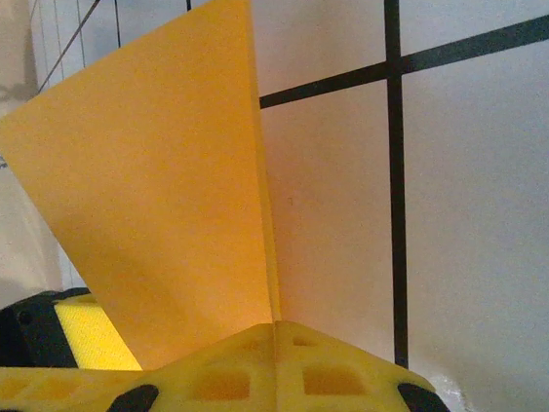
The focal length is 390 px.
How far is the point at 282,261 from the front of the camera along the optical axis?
13.0 cm

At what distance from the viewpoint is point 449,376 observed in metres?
0.086

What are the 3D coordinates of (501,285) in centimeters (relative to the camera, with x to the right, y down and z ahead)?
(4.4, 1.5, 7.5)

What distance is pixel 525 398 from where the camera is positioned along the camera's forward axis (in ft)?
0.243

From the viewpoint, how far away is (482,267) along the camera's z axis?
0.077 meters

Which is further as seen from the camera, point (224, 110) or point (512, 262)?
point (224, 110)

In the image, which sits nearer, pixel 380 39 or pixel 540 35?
pixel 540 35

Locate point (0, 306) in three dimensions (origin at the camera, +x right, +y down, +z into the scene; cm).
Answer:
(-43.8, 16.1, 60.1)

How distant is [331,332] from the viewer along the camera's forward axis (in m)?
0.115

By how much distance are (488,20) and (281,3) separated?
64mm

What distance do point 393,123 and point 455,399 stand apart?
0.063m

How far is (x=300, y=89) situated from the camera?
11.2 centimetres

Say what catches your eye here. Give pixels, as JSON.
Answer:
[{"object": "upturned wing", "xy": [150, 206]}]

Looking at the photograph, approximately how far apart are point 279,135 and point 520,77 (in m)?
0.069

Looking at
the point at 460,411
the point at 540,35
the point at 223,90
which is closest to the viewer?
the point at 540,35

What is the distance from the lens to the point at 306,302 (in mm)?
122

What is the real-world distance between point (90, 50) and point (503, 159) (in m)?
0.315

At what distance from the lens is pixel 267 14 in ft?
0.395
